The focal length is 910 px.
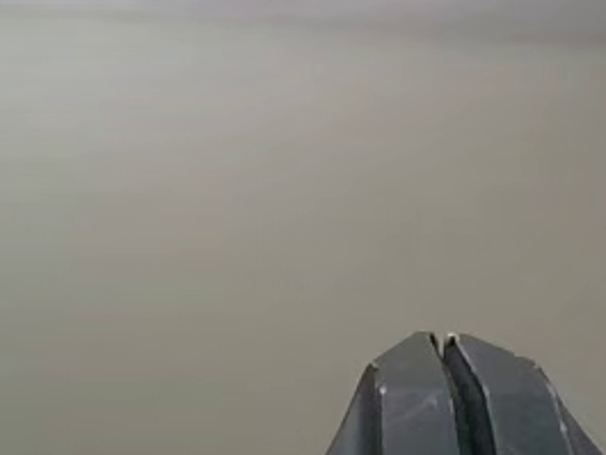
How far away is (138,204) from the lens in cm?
21.7

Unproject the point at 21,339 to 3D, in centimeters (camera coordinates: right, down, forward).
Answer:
(-5.5, 2.2, 17.9)

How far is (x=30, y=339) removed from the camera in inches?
7.03

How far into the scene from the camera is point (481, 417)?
0.234 ft

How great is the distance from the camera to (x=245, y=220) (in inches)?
8.32

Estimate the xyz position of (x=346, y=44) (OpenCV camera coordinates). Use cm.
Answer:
(1.5, -5.8, 29.8)

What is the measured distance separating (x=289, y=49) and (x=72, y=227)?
0.112 m

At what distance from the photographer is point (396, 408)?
7.5 cm

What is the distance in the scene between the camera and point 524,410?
2.91 inches

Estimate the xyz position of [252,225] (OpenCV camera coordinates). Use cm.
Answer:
(-1.1, 0.0, 21.0)

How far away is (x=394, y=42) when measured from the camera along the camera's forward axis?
300 millimetres

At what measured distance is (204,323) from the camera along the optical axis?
0.181 m

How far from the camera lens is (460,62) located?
0.285 metres
